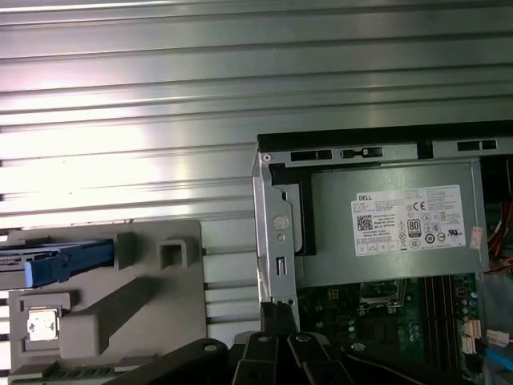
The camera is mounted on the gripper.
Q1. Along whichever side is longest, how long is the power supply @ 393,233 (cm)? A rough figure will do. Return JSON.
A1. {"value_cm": 12}

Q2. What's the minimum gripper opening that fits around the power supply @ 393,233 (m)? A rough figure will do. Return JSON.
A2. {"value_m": 0.08}

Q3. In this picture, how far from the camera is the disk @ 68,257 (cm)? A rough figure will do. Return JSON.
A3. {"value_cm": 24}

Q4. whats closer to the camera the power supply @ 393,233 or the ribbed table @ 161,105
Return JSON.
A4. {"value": "power supply"}

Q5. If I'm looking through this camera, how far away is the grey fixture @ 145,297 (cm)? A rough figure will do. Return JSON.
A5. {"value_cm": 35}

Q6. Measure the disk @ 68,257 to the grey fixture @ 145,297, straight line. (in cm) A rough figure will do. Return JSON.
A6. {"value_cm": 13}

